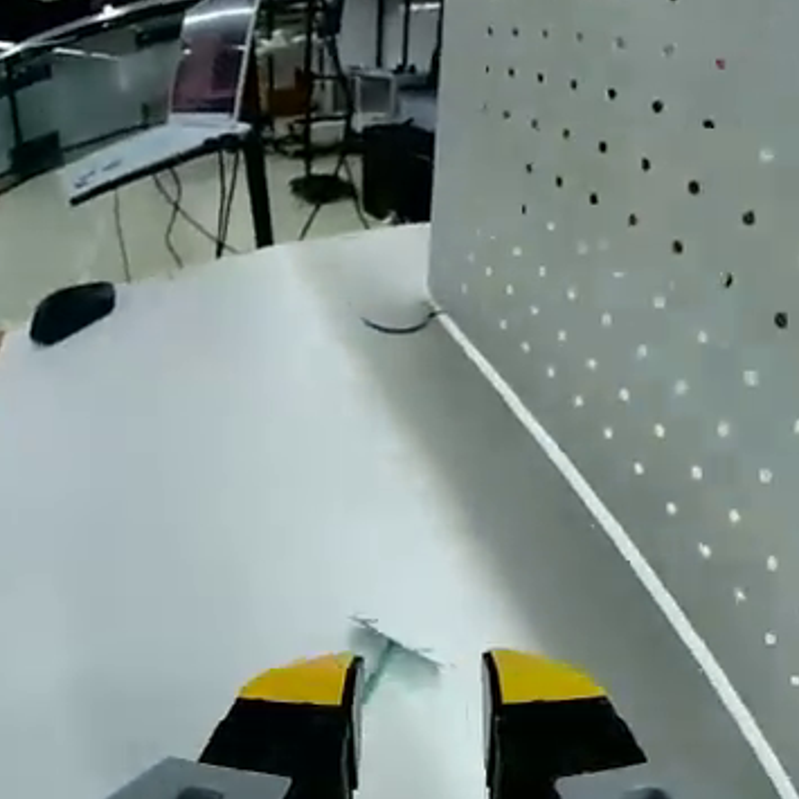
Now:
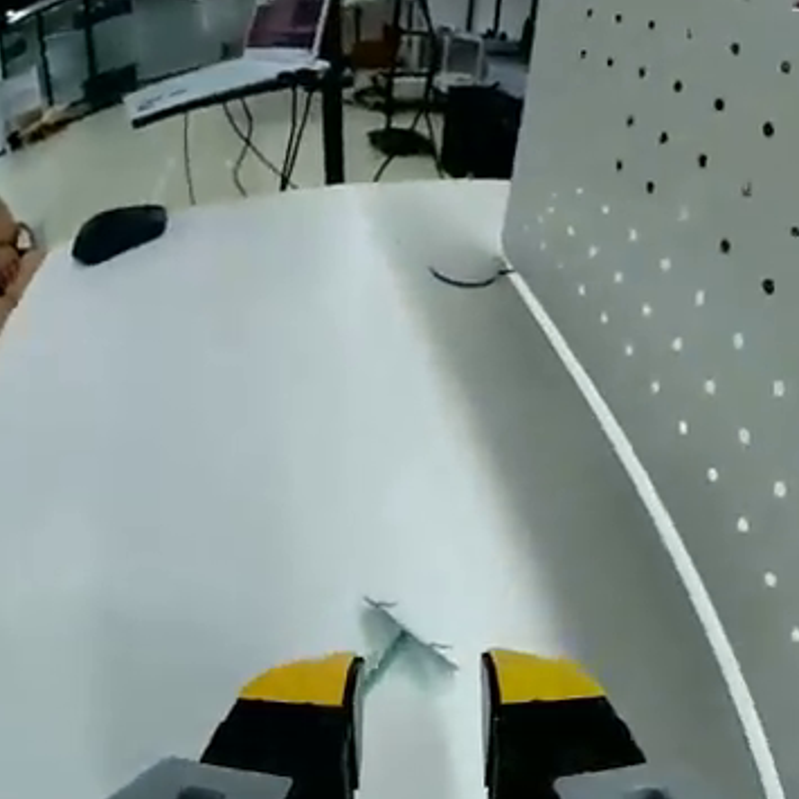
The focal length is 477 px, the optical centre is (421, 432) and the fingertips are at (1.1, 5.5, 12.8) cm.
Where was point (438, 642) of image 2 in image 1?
[427, 648]
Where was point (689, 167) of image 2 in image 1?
[585, 204]
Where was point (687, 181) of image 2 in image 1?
[584, 217]
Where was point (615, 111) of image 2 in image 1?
[515, 160]
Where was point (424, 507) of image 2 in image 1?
[390, 536]
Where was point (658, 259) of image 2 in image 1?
[565, 290]
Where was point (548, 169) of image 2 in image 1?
[461, 212]
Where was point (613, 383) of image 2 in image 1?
[543, 406]
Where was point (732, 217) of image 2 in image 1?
[625, 245]
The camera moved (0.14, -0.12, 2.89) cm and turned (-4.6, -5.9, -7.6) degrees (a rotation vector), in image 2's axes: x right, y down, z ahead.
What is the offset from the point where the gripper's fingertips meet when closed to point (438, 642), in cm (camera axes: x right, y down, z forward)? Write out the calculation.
In image 1: (427, 648)
Lens distortion: too large to triangulate
Estimated depth ≈ 17.5 cm
Right of the camera ≈ 0.7 cm
Down from the camera ≈ 8.2 cm
Offset = (right, down, depth) − fingertips = (0.7, 8.2, 17.5) − (1.1, 5.5, 12.8) = (-0.4, 2.7, 4.7) cm
Would closing now pinch that exact spot? no
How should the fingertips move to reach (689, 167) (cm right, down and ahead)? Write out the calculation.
In image 1: (585, 204)
Lens distortion: too large to triangulate
Estimated depth ≈ 14.9 cm
Right of the camera ≈ 10.9 cm
Down from the camera ≈ -10.8 cm
Offset = (right, down, depth) − fingertips = (10.9, -10.8, 14.9) − (1.1, 5.5, 12.8) = (9.8, -16.3, 2.1) cm
Would closing now pinch that exact spot? no
